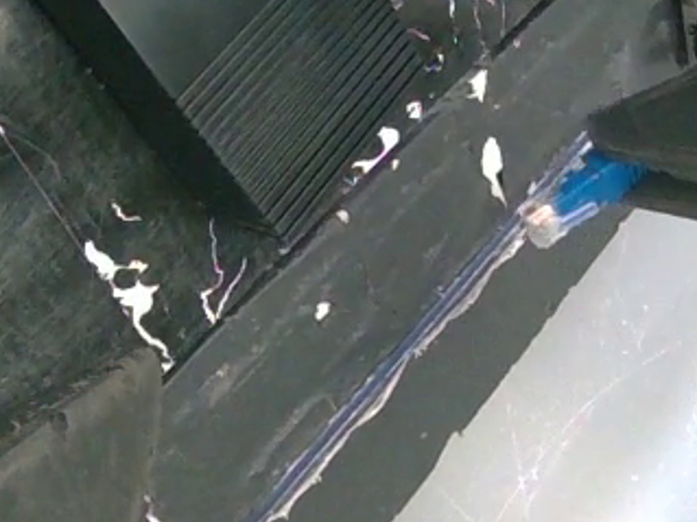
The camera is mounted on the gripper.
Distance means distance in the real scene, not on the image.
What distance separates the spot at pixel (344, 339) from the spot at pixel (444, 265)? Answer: ~51 millimetres
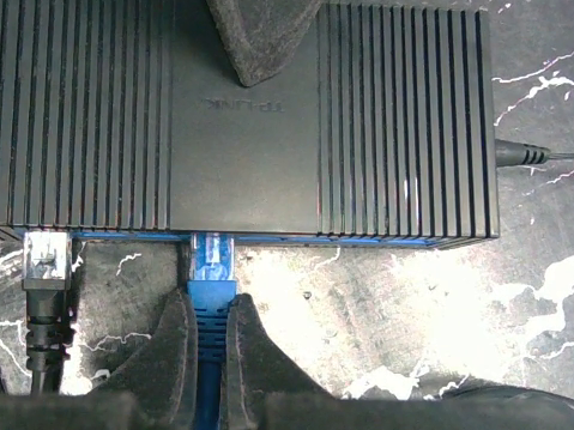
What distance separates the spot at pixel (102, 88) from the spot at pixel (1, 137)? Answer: ~28 millimetres
